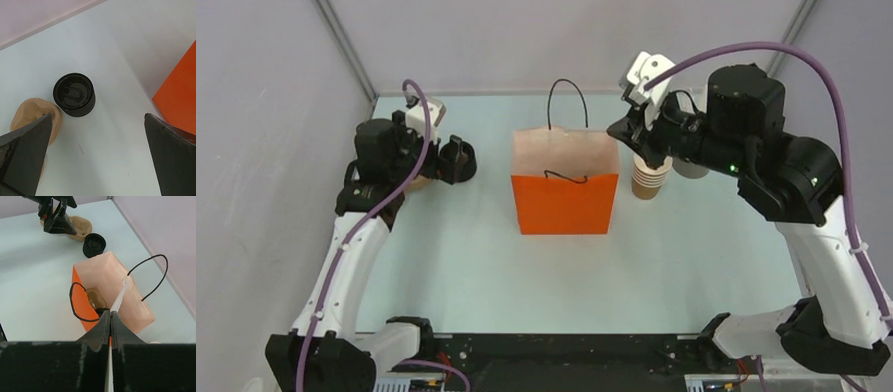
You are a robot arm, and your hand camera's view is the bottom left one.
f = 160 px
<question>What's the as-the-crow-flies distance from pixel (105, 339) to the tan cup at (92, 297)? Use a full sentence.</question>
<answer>The real-world distance between pixel (105, 339) and the tan cup at (92, 297) is approximately 533 millimeters.</answer>
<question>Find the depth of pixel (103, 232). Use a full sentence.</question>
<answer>The estimated depth of pixel (103, 232) from the camera is 785 millimeters.</answer>
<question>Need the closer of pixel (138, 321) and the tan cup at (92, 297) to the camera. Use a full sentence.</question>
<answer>Weighing pixel (138, 321) against the tan cup at (92, 297) for camera distance, the nearer is pixel (138, 321).</answer>
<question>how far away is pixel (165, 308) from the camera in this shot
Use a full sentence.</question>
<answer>Pixel (165, 308) sits 688 millimeters from the camera.</answer>
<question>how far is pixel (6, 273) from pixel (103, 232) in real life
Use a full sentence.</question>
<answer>distance from pixel (103, 232) to pixel (6, 273) is roughly 461 millimeters</answer>
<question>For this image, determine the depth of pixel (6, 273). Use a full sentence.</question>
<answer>The estimated depth of pixel (6, 273) from the camera is 620 millimeters.</answer>
